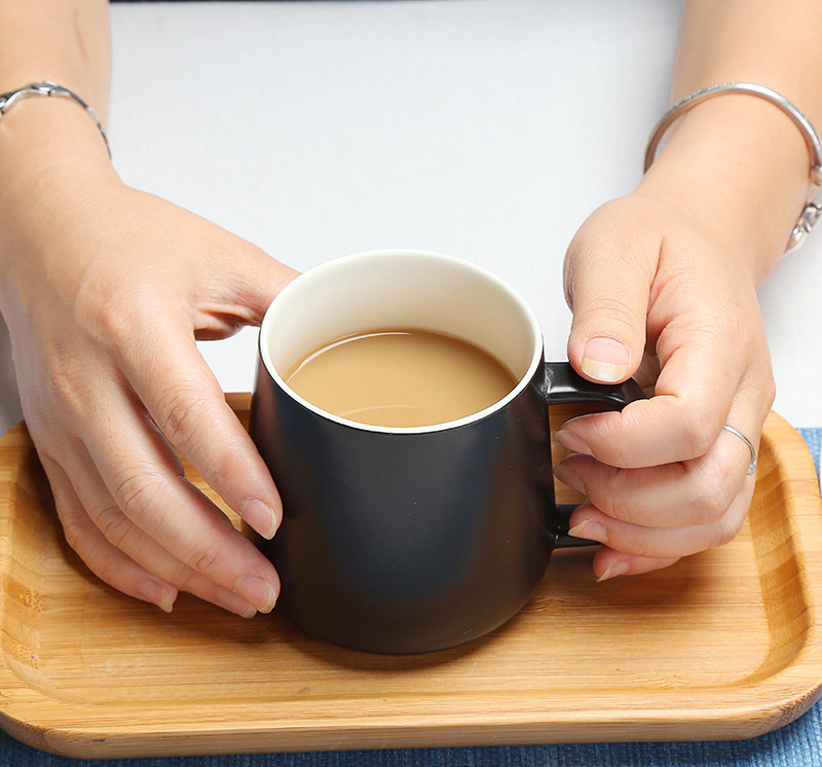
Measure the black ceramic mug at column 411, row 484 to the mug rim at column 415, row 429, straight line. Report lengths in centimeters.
1.8 centimeters

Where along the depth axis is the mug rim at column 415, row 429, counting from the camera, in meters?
0.426 meters

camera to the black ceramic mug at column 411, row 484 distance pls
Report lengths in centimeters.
43.5 centimeters

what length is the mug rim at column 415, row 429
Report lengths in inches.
3.4 inches

